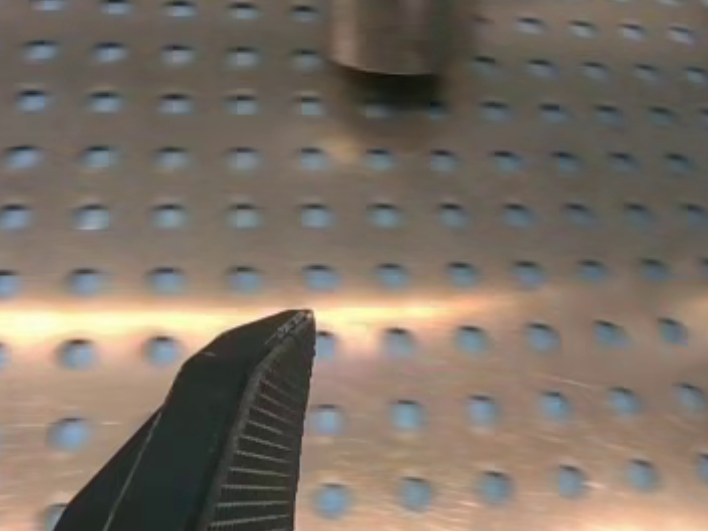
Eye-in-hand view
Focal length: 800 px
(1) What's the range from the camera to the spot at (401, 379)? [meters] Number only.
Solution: 0.196
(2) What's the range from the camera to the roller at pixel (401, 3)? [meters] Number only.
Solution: 0.227
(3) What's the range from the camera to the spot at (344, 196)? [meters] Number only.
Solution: 0.221
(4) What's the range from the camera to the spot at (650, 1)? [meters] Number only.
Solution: 0.274
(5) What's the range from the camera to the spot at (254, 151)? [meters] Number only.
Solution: 0.226
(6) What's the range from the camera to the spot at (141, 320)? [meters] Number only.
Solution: 0.196
